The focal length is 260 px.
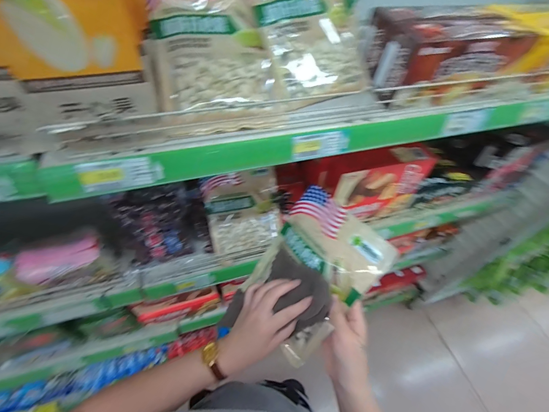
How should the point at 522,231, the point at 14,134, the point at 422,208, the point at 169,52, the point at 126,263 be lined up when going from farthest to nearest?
1. the point at 522,231
2. the point at 422,208
3. the point at 126,263
4. the point at 169,52
5. the point at 14,134

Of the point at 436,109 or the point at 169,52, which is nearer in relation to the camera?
the point at 169,52

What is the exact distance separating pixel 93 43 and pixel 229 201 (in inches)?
15.65

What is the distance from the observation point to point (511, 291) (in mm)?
1158

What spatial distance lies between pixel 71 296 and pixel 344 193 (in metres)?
0.640

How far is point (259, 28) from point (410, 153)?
42.3 centimetres

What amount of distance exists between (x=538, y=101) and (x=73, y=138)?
0.778 metres

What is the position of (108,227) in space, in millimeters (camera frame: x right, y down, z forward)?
(-356, 47, 552)

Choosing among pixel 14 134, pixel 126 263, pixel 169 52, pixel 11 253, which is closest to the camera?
pixel 14 134

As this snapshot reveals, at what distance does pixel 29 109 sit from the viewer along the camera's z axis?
0.910 ft

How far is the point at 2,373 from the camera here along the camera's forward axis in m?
0.754

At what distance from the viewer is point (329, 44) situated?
415 mm

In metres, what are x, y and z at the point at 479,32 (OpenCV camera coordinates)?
(0.295, -0.249, 0.371)

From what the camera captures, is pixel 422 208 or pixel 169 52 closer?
pixel 169 52

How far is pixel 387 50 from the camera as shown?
0.393 m

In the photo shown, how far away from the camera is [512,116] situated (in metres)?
0.488

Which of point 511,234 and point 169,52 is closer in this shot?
point 169,52

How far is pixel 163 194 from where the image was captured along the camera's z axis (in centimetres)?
59.2

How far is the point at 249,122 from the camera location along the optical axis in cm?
37.7

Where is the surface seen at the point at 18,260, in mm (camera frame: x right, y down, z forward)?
(-483, 103, 485)

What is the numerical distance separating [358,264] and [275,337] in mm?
164

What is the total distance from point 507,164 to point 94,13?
0.950m

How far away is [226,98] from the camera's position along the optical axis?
37.1 centimetres
